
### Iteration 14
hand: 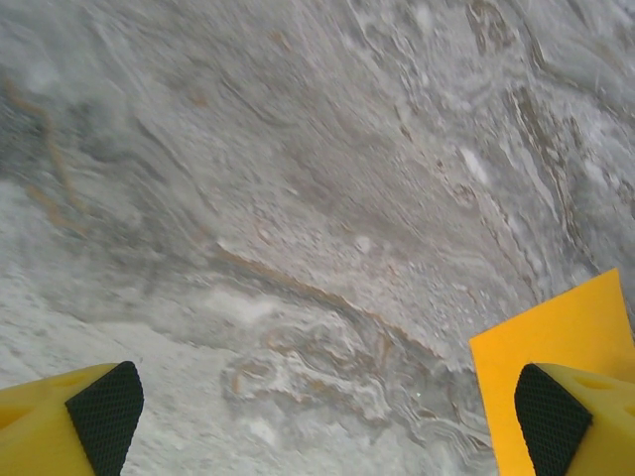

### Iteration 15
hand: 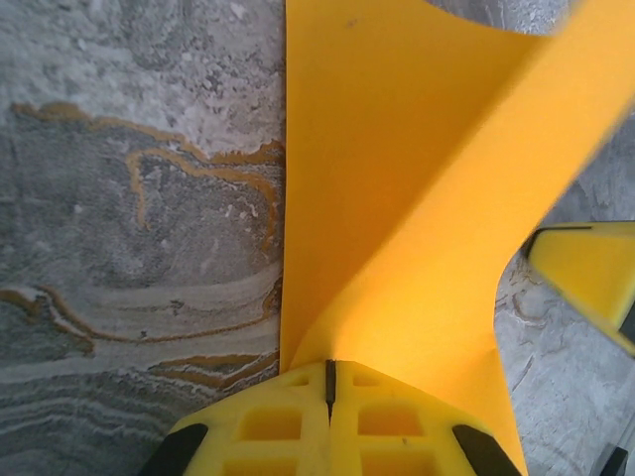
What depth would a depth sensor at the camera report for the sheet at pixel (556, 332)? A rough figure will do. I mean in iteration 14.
31 cm.
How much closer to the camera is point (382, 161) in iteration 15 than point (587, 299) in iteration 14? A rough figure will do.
24 cm.
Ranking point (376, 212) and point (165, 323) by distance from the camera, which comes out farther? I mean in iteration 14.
Point (376, 212).
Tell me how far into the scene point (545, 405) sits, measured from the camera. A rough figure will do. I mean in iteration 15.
22 cm.
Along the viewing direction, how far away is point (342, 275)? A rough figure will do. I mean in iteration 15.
9 cm.
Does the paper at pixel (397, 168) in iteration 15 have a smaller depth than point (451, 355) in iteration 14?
Yes.
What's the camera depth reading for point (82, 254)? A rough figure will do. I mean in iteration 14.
17 cm.
